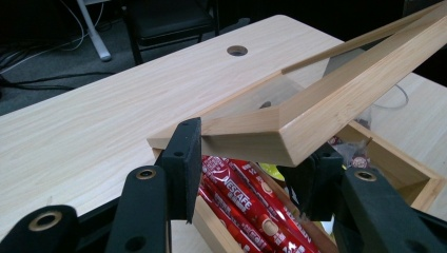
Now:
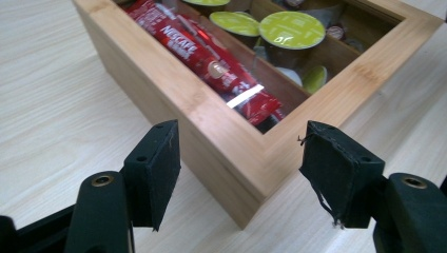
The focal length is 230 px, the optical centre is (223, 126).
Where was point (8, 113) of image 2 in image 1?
hidden
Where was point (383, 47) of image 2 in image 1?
hidden
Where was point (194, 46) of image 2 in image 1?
[249, 202]
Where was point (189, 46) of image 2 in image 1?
[245, 201]
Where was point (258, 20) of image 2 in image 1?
hidden
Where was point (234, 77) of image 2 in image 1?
[283, 237]
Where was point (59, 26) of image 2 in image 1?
[122, 132]
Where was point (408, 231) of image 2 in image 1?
on the gripper
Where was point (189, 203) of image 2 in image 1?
out of view
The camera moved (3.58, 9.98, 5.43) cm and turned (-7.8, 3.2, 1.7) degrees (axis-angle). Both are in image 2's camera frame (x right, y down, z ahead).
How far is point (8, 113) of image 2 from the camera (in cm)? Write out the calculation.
Same point in image 1: hidden, so can't triangulate
Depth ≈ 22.6 cm
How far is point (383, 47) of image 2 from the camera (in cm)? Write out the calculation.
Same point in image 1: hidden, so can't triangulate
Depth ≈ 17.0 cm
